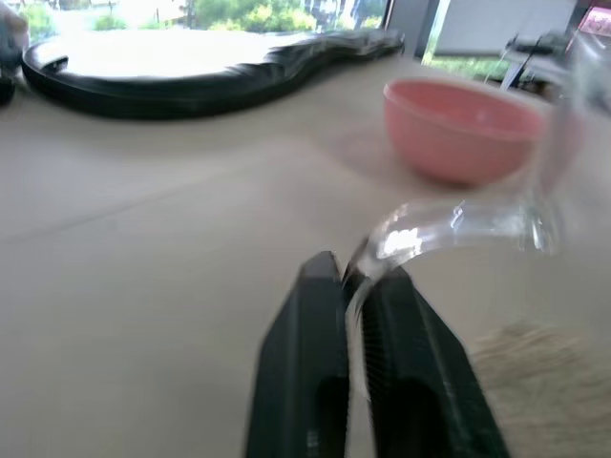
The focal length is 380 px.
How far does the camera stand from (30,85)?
0.306 m

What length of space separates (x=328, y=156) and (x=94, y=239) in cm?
17.9

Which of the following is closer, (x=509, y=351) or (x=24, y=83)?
(x=509, y=351)

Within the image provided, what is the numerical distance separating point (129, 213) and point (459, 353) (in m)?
0.184

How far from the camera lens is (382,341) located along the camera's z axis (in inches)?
2.60

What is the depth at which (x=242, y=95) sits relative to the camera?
13.51 inches

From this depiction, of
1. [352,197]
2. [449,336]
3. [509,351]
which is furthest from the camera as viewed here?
[352,197]

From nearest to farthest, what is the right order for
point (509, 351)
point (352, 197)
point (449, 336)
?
point (449, 336)
point (509, 351)
point (352, 197)

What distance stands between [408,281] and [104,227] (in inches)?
6.50

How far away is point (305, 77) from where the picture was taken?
43.3 centimetres

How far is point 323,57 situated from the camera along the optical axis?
46.1 centimetres

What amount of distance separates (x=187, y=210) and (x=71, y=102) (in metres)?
0.170

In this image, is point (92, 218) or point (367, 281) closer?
point (367, 281)

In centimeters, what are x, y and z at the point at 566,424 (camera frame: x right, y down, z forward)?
(9.4, 7.1, 13.5)

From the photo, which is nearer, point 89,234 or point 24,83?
point 89,234

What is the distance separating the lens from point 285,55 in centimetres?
40.4

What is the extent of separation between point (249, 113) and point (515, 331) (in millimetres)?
282

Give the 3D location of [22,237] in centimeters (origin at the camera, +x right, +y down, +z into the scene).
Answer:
(-13.3, 0.4, 17.1)

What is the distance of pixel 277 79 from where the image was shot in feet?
1.242

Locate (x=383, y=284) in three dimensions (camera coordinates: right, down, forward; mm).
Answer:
(15, 11, 75)

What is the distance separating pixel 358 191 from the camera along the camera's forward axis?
0.258 m

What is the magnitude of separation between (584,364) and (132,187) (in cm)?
24.4

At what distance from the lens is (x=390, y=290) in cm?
7.4
